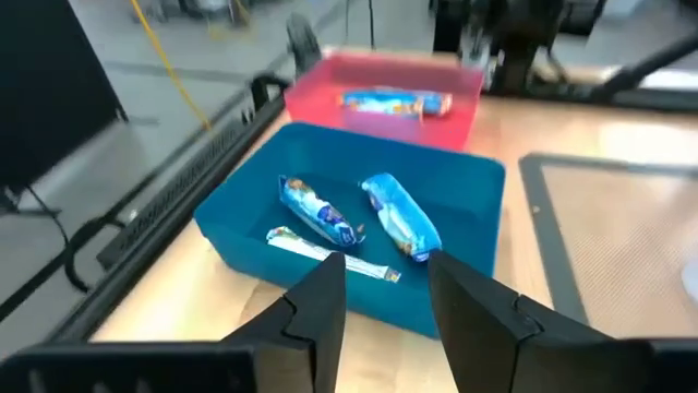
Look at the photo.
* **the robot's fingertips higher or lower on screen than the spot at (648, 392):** Higher
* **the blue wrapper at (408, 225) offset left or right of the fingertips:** Right by 46 mm
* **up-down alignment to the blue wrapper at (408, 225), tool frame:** Down by 89 mm
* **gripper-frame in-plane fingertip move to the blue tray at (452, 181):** Right by 98 mm; down by 57 mm
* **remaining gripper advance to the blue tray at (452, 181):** 272 mm
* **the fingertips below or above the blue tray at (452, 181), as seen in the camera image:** Below
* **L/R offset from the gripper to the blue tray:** Right by 98 mm
